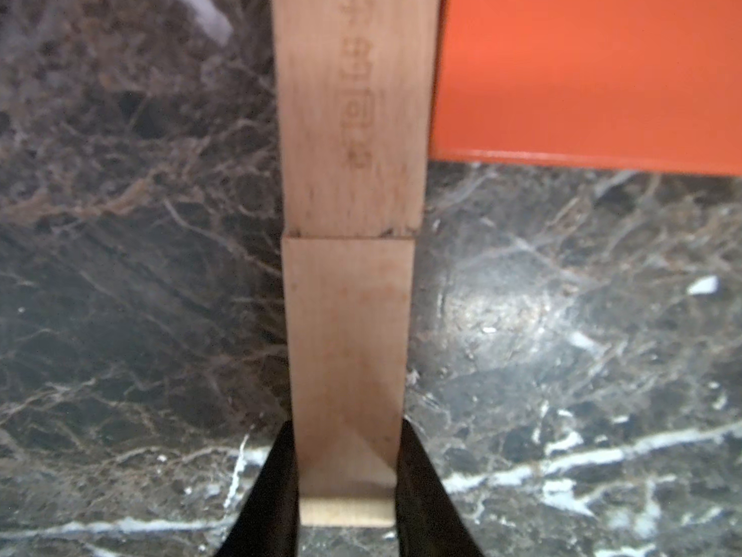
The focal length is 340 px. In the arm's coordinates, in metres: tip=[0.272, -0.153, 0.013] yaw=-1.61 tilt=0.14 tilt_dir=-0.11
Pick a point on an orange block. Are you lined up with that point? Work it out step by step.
Orange block: at (630, 57)
Going straight down, the gripper lands at: (346, 437)
Error right in the picture ~ 0.044 m
Error up in the picture ~ 0.087 m
Picture right, in the arm's axes = (cos(yaw), sin(yaw)) = (cos(-1.61), sin(-1.61)) = (-0.039, -0.999)
Picture up, in the arm's axes = (-sin(yaw), cos(yaw)) = (0.999, -0.039)
Move = error right * picture right + error up * picture up = 0.044 * (-0.039, -0.999) + 0.087 * (0.999, -0.039) = (0.085, -0.047) m
Goal = tip + move = (0.272, -0.153) + (0.085, -0.047) = (0.357, -0.200) m
Distance to move = sqrt(0.085**2 + (-0.047)**2) = 0.097 m
Lined up (within 0.02 m)? 0.097 >= 0.02, so no
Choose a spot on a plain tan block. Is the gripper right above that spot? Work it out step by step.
Plain tan block: at (351, 339)
Going straight down, the gripper lands at: (346, 437)
Error right in the picture ~ 0.000 m
Error up in the picture ~ 0.039 m
Picture right, in the arm's axes = (cos(yaw), sin(yaw)) = (cos(-1.61), sin(-1.61)) = (-0.039, -0.999)
Picture up, in the arm's axes = (-sin(yaw), cos(yaw)) = (0.999, -0.039)
Move = error right * picture right + error up * picture up = 0.000 * (-0.039, -0.999) + 0.039 * (0.999, -0.039) = (0.039, -0.002) m
Goal = tip + move = (0.272, -0.153) + (0.039, -0.002) = (0.311, -0.155) m
Distance to move = sqrt(0.039**2 + (-0.002)**2) = 0.039 m
Lined up (within 0.02 m)? 0.039 >= 0.02, so no
